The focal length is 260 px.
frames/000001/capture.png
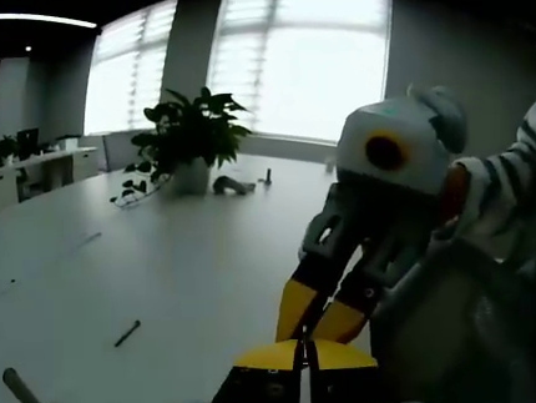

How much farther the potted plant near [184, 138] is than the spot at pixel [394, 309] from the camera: 54 centimeters.
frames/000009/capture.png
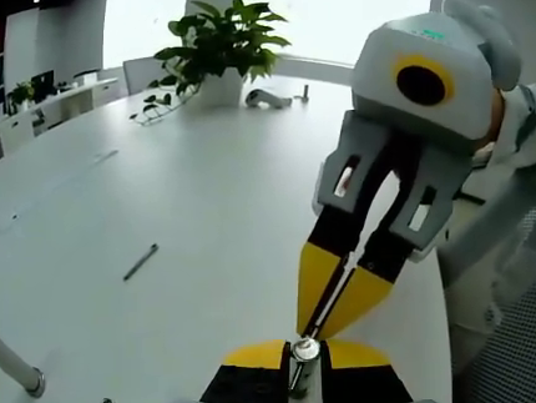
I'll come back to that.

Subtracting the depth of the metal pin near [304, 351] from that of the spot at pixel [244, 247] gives 15 centimeters.
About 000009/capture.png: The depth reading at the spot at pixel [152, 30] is 264 centimeters.
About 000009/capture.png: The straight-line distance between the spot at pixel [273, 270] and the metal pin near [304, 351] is 13 centimeters.
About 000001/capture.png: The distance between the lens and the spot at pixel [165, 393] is 19 centimeters.
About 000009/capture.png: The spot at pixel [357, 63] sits 11 centimeters from the camera.
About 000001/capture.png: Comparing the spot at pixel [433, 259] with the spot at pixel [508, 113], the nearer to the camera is the spot at pixel [433, 259].
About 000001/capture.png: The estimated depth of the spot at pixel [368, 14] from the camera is 196 centimeters.
